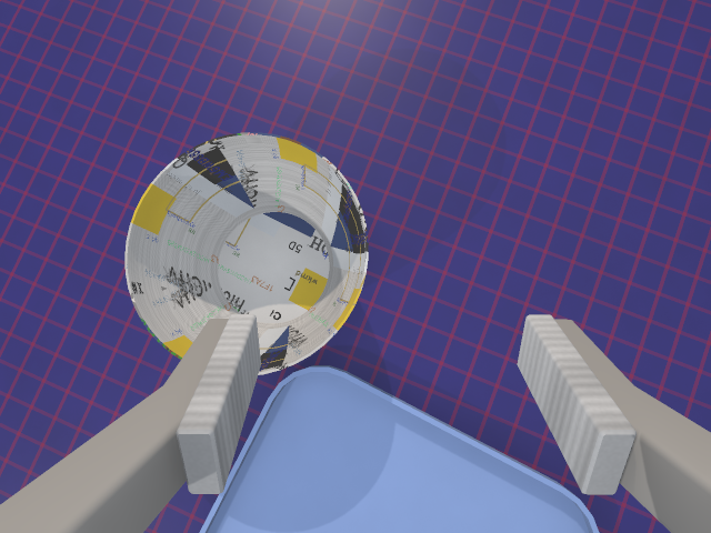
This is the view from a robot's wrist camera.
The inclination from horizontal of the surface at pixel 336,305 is 64°.
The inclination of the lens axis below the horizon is 81°.
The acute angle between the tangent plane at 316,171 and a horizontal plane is 72°.
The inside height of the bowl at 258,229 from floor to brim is 7.1 cm.
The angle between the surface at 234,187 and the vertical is 27°.
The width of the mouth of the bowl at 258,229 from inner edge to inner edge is 14.3 cm.
